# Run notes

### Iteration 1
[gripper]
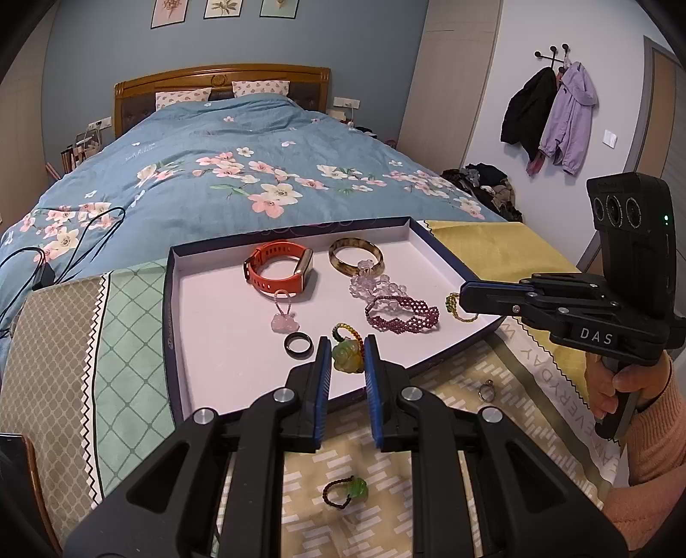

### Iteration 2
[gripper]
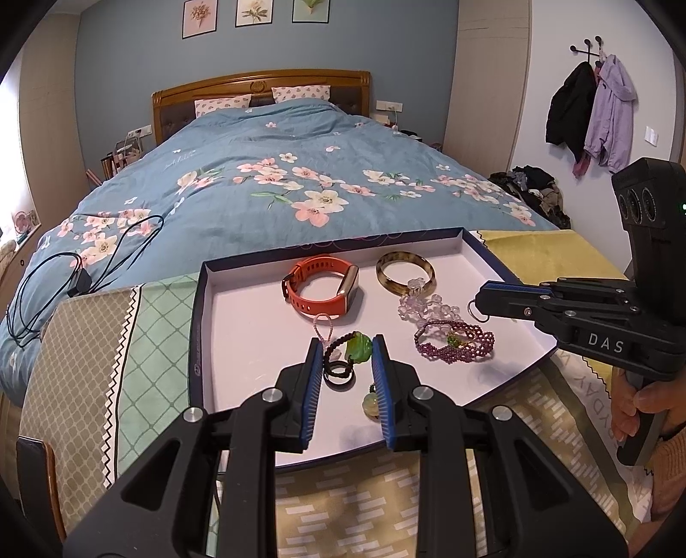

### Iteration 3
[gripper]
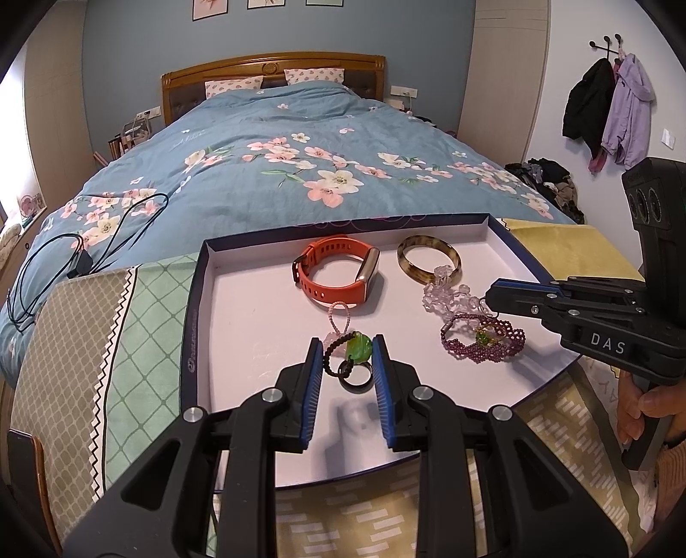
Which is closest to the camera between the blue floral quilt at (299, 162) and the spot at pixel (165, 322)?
The spot at pixel (165, 322).
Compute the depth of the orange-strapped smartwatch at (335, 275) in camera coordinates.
22.2 cm.
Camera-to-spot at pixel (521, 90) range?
129.7 cm.
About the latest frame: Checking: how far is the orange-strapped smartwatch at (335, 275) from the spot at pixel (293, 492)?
16.7 cm.
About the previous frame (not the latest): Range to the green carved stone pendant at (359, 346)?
12.3 cm.
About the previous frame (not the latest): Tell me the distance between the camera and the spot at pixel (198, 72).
137.6 cm.
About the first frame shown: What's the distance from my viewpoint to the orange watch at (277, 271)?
26.6 cm.
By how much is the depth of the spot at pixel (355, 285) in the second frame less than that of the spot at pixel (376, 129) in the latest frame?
77.4 cm.
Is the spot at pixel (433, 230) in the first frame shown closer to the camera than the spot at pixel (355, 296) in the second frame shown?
Nope.
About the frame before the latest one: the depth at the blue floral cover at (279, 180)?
58.7 cm.
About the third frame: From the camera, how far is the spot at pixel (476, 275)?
23.6 cm.
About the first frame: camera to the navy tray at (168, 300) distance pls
18.1 cm.
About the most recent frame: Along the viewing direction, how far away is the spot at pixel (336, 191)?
46.6 cm.
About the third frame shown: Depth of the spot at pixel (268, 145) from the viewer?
61.1 cm.
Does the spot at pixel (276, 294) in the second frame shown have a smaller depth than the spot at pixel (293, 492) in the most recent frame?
Nope.
